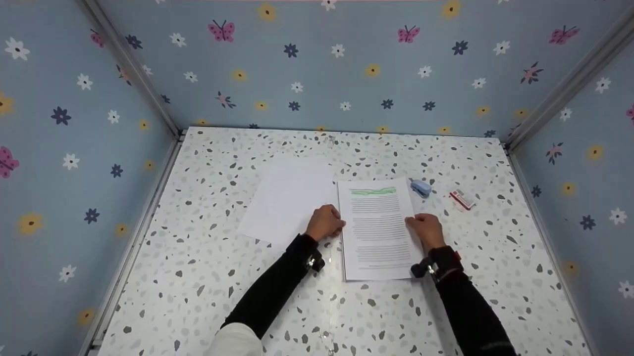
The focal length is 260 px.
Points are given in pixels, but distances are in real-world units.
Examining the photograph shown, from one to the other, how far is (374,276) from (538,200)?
611mm

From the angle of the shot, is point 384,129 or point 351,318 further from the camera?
point 384,129

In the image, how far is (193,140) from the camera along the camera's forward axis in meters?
0.89

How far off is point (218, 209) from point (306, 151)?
32.8cm

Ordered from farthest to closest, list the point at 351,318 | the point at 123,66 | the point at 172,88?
the point at 172,88, the point at 123,66, the point at 351,318

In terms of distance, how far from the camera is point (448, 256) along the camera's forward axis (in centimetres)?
58.5

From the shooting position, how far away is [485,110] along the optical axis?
0.83 metres

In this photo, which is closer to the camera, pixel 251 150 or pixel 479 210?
pixel 479 210

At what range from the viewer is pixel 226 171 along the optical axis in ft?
2.71

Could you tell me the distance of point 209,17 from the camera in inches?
24.72

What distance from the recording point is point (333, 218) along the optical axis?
69.0 cm

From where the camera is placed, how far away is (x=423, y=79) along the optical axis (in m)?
0.75

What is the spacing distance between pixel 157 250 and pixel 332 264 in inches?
18.37

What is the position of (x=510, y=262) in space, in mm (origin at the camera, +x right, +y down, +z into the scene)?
(499, 217, 697)

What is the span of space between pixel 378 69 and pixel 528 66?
0.40 meters

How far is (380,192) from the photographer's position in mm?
795

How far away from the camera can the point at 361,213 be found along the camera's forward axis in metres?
0.76

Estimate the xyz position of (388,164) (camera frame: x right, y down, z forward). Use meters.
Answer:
(0.211, -0.057, 0.859)

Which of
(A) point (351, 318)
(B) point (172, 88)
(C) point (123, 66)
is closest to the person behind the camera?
(A) point (351, 318)

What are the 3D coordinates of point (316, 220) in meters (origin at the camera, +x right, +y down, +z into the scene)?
(-0.019, 0.099, 0.657)

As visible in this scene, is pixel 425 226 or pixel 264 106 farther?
pixel 264 106

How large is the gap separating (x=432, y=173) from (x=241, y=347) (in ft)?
2.33

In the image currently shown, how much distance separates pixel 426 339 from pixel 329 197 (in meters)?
0.42
